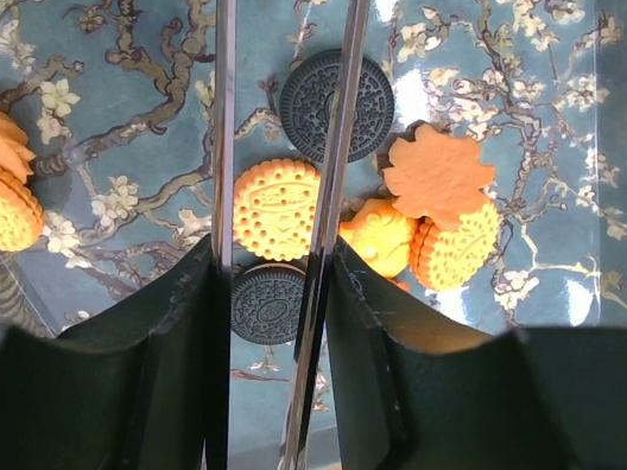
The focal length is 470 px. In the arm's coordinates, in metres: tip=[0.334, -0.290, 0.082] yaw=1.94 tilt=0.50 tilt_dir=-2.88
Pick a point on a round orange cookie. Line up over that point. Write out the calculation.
Round orange cookie: pixel (277, 191)
Where the gripper would land: (265, 186)
Error right in the picture ~ 0.005 m
Error up in the picture ~ -0.003 m
Picture right, in the arm's axes = (cos(yaw), sin(yaw)) = (cos(1.94), sin(1.94)) = (-0.361, 0.933)
Picture up, in the arm's axes = (-sin(yaw), cos(yaw)) = (-0.933, -0.361)
Move = error right * picture right + error up * picture up = 0.005 * (-0.361, 0.933) + (-0.003) * (-0.933, -0.361) = (0.001, 0.006) m
Goal = tip + move = (0.334, -0.290) + (0.001, 0.006) = (0.335, -0.284) m
Length of the move = sqrt(0.001**2 + 0.006**2) = 0.006 m
Already lined up (within 0.02 m)? 0.006 < 0.02, so yes
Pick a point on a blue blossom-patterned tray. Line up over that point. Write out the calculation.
Blue blossom-patterned tray: pixel (71, 21)
Where the gripper would land: (265, 186)
Error right in the picture ~ -0.073 m
Error up in the picture ~ 0.066 m
Picture right, in the arm's axes = (cos(yaw), sin(yaw)) = (cos(1.94), sin(1.94)) = (-0.361, 0.933)
Picture up, in the arm's axes = (-sin(yaw), cos(yaw)) = (-0.933, -0.361)
Move = error right * picture right + error up * picture up = -0.073 * (-0.361, 0.933) + 0.066 * (-0.933, -0.361) = (-0.035, -0.092) m
Goal = tip + move = (0.334, -0.290) + (-0.035, -0.092) = (0.299, -0.382) m
Length of the move = sqrt((-0.035)**2 + (-0.092)**2) = 0.098 m
Already lined up (within 0.02 m)? 0.098 >= 0.02, so no
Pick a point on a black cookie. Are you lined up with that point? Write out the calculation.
Black cookie: pixel (266, 294)
Where the gripper would land: (265, 186)
Error right in the picture ~ 0.000 m
Error up in the picture ~ -0.056 m
Picture right, in the arm's axes = (cos(yaw), sin(yaw)) = (cos(1.94), sin(1.94)) = (-0.361, 0.933)
Picture up, in the arm's axes = (-sin(yaw), cos(yaw)) = (-0.933, -0.361)
Move = error right * picture right + error up * picture up = 0.000 * (-0.361, 0.933) + (-0.056) * (-0.933, -0.361) = (0.052, 0.020) m
Goal = tip + move = (0.334, -0.290) + (0.052, 0.020) = (0.386, -0.270) m
Length of the move = sqrt(0.052**2 + 0.020**2) = 0.056 m
Lined up (within 0.02 m)? 0.056 >= 0.02, so no
